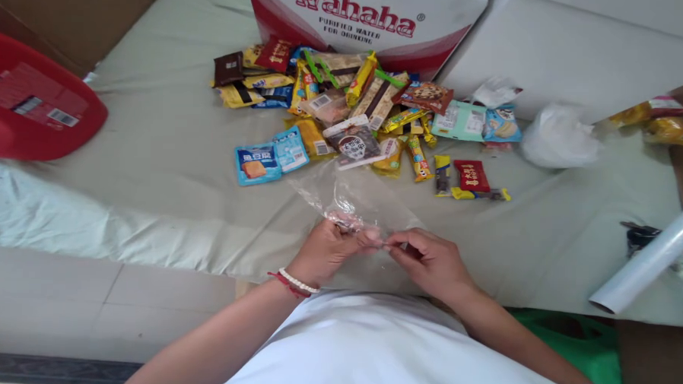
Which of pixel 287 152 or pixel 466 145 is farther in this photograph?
pixel 466 145

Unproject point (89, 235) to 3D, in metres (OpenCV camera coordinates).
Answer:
(-0.352, 0.082, 0.351)

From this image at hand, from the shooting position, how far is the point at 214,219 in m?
0.368

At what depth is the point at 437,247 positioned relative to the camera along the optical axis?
27.9cm

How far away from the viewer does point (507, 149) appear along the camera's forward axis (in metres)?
0.473

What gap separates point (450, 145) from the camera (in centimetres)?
46.0

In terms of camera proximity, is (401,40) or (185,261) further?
(401,40)

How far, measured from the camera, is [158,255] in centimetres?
35.1

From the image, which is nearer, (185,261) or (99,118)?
(185,261)

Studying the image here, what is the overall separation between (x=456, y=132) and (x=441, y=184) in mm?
129

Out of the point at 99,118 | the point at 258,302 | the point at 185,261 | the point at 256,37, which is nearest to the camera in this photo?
the point at 258,302

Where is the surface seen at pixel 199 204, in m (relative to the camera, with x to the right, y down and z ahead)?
(-0.214, 0.025, 0.374)

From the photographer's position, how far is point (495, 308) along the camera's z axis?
0.265 m

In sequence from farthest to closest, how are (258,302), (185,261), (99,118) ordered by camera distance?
(99,118), (185,261), (258,302)

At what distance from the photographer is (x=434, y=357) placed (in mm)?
207

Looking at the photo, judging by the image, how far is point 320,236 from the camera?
12.15 inches

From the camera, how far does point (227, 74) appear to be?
42.3 cm

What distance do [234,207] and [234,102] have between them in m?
0.231

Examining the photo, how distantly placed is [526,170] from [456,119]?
0.198m

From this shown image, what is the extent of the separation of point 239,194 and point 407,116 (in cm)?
32.4

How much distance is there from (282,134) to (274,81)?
0.123 meters

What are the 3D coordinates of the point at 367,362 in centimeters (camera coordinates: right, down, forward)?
(2.2, 19.0, 19.4)

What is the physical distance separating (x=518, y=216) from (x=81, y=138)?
726 mm
